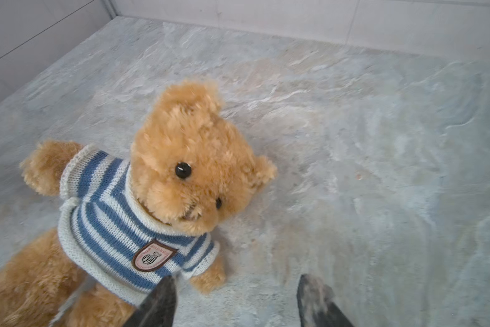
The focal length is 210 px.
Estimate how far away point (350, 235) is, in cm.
25.4
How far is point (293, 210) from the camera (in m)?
0.279
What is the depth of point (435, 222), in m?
0.251
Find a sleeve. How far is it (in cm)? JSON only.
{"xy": [84, 171], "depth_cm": 19.5}
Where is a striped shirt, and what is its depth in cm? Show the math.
Pixel: (107, 229)
Endpoints: (62, 176), (171, 274)
Span in the image = √((171 - 62)² + (274 - 176)²) = 147 px
Actual span ≈ 12.9 cm
Depth = focal length × actual span / span in the image = 210 × 12.9 / 147 = 18.4 cm
